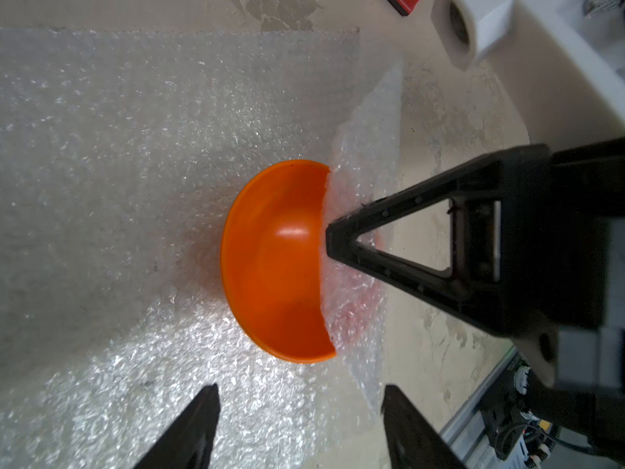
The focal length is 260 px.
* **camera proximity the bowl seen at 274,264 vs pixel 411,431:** pixel 411,431
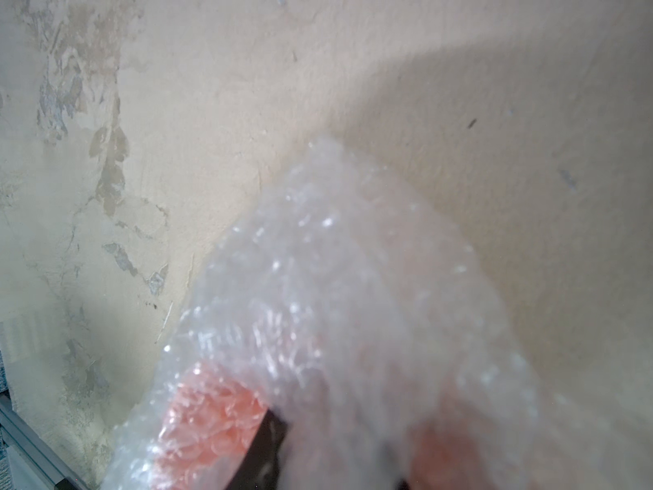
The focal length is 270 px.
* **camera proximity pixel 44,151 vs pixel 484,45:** pixel 484,45
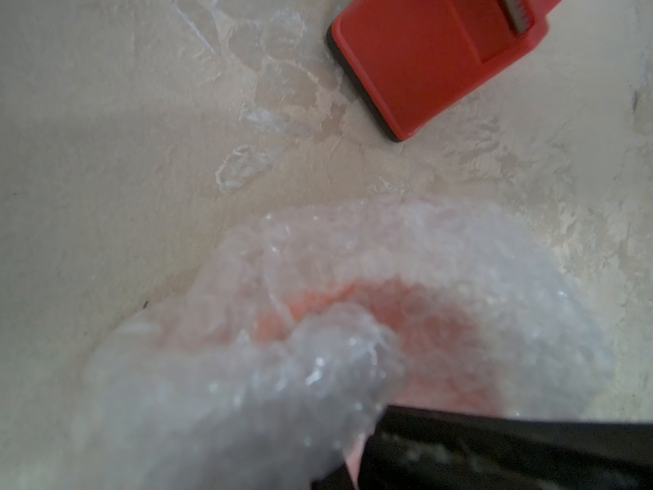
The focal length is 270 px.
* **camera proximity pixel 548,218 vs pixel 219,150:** pixel 219,150
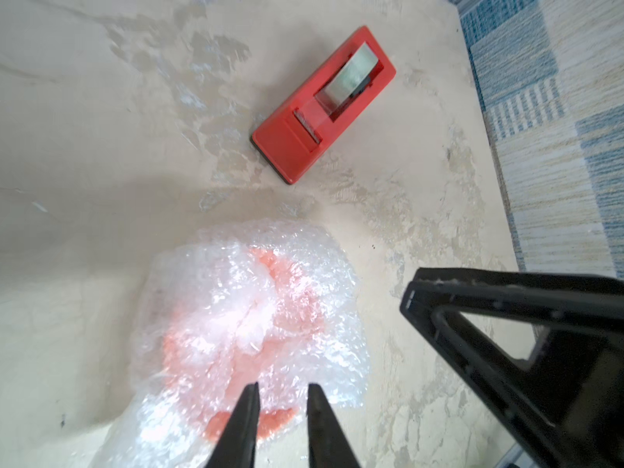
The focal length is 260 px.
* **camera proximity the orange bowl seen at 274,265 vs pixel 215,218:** orange bowl seen at 274,265
